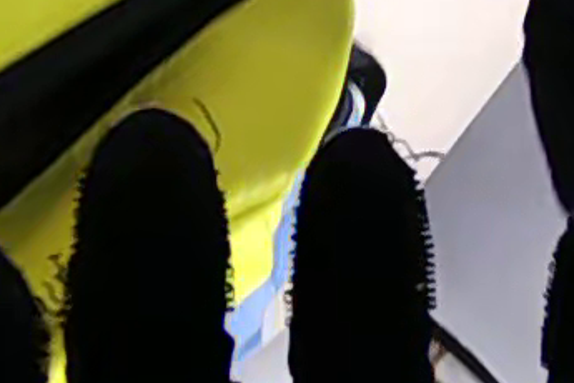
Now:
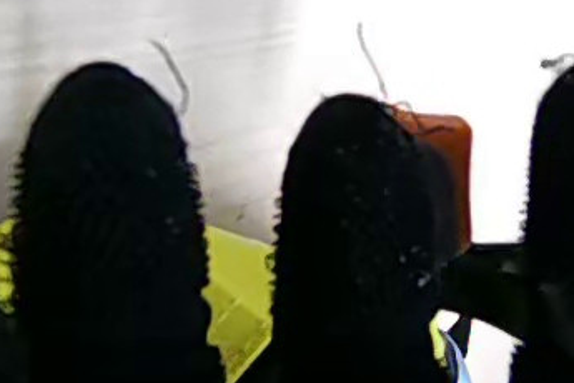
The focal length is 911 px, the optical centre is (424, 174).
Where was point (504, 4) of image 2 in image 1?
out of view
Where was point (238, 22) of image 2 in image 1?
out of view
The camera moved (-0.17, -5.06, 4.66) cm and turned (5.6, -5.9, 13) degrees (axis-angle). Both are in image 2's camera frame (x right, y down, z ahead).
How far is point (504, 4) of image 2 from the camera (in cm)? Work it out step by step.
In image 1: out of view, so can't triangulate
Depth by eye ≈ 34.3 cm
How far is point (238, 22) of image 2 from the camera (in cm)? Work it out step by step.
In image 1: out of view, so can't triangulate
Depth by eye ≈ 20.6 cm
